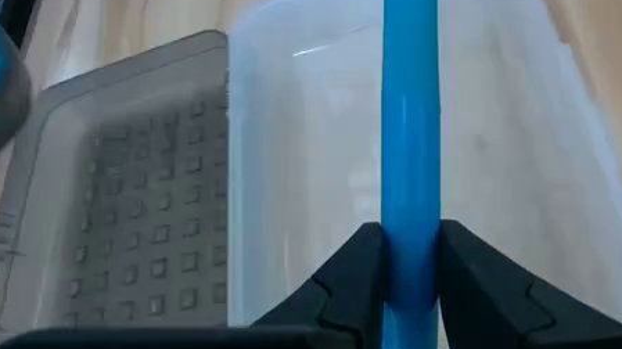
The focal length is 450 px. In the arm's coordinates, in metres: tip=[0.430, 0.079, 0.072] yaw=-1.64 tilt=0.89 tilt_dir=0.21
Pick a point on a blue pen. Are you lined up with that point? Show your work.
Blue pen: at (412, 99)
Where the gripper would land if it went straight down: (414, 245)
Error right in the image ≈ 0.007 m
Error up in the image ≈ 0.024 m
Image right, in the arm's axes = (cos(yaw), sin(yaw)) = (cos(-1.64), sin(-1.64)) = (-0.069, -0.998)
Image up, in the arm's axes = (-sin(yaw), cos(yaw)) = (0.998, -0.069)
Move = error right × image right + error up × image up = 0.007 × (-0.069, -0.998) + 0.024 × (0.998, -0.069) = (0.023, -0.009) m
Goal = tip + move = (0.430, 0.079) + (0.023, -0.009) = (0.453, 0.070) m
Distance to move = √(0.023² + (-0.009)²) = 0.025 m
Lined up (within 0.02 m)? 0.025 ≥ 0.02, so no
